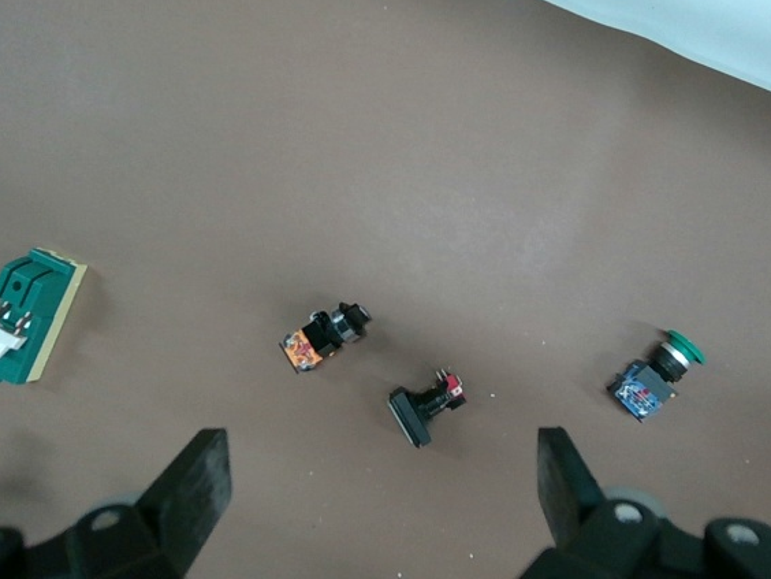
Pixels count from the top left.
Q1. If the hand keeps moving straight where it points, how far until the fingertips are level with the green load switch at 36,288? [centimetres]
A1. 30 centimetres

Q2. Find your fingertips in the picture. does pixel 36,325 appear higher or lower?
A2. higher

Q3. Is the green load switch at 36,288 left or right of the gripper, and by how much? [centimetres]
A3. 32 centimetres left

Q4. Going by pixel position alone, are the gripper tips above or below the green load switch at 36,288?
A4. below

